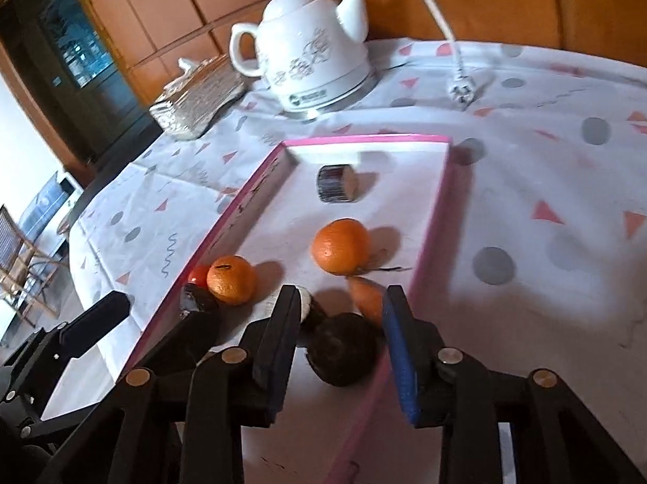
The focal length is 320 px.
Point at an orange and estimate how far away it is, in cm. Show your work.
Position in the image: (340, 249)
Endpoints: (311, 246), (370, 246)
Apparent span = 370 − 311 = 59 px
True span ≈ 4.0 cm
Distance from the camera = focal length × true span / apparent span = 320 × 4.0 / 59 = 21.7 cm
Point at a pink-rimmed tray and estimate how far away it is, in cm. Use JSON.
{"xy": [296, 463], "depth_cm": 14.6}
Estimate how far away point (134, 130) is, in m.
3.448
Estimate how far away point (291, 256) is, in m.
0.264
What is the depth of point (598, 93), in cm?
27.0
